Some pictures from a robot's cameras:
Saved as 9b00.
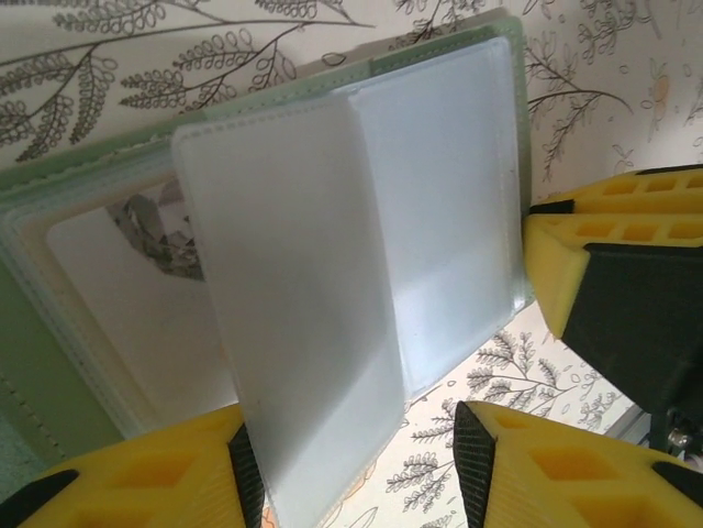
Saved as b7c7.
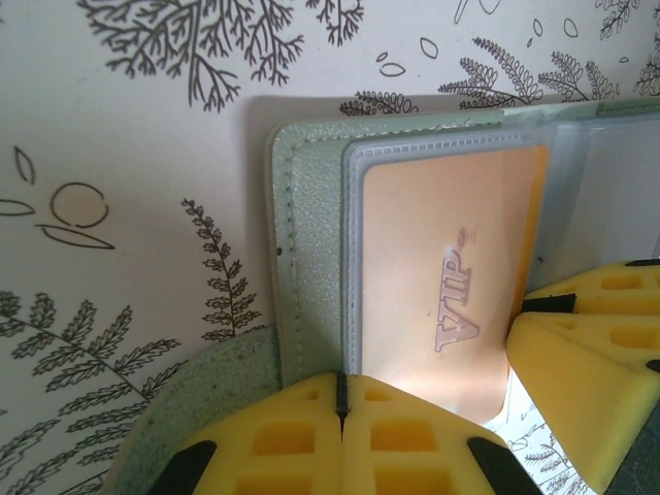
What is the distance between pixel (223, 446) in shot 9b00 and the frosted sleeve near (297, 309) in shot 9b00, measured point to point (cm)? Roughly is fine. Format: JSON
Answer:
{"value_cm": 3}
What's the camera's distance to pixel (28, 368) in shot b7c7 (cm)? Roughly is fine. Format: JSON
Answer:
{"value_cm": 6}
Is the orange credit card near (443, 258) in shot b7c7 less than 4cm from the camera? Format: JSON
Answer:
{"value": false}
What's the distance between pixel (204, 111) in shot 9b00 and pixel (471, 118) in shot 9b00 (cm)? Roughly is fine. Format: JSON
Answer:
{"value_cm": 8}
